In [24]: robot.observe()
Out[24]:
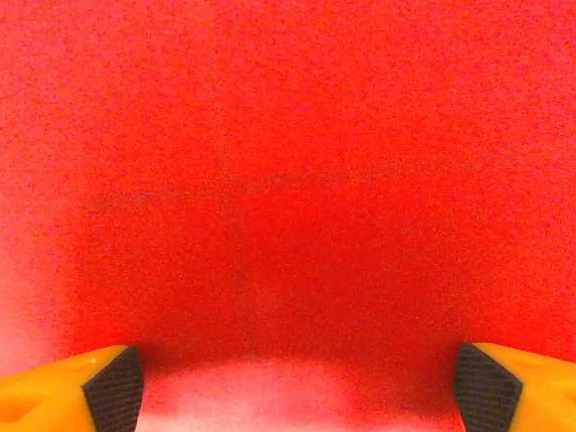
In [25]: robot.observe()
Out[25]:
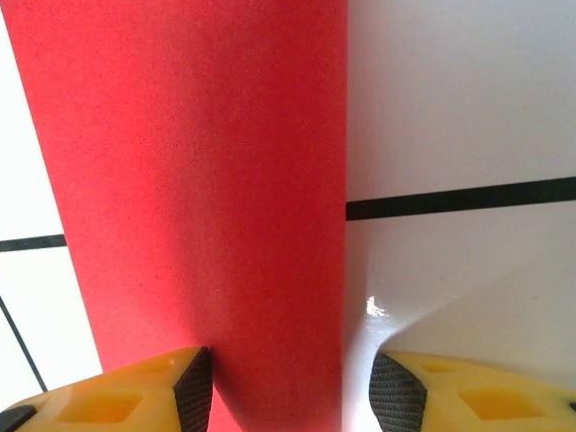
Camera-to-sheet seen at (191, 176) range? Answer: 87 mm.
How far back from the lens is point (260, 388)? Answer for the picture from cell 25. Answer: 97 mm.
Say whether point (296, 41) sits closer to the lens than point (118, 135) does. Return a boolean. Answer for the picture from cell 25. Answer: True
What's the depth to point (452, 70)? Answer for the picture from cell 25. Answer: 62 mm.
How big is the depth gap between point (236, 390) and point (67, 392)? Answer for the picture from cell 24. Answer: 24 mm.
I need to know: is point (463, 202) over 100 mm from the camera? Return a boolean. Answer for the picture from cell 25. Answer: False
